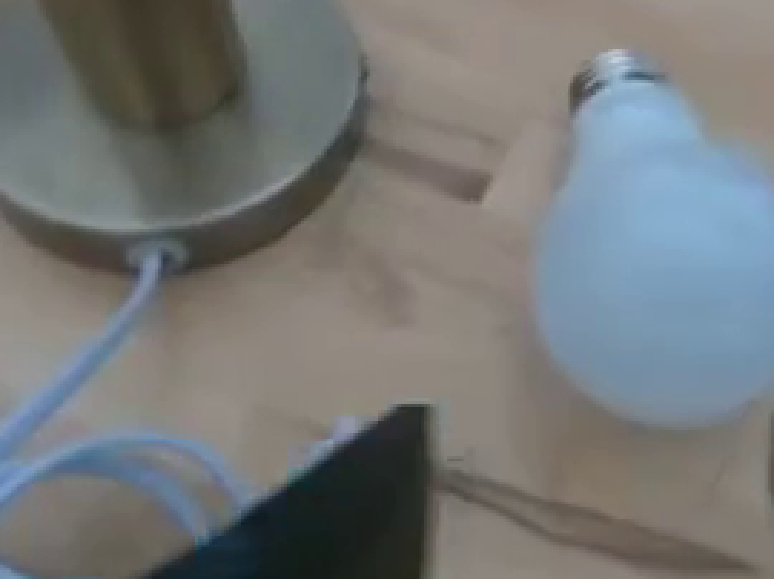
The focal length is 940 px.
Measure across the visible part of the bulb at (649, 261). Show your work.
Actual span: about 5.7 cm
Endpoints: (557, 364), (745, 155)
Span in the image = sqrt((745 - 557)^2 + (364 - 155)^2) = 281 px
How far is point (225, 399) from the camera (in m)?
0.208
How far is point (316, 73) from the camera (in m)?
0.237
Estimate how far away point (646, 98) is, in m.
0.217
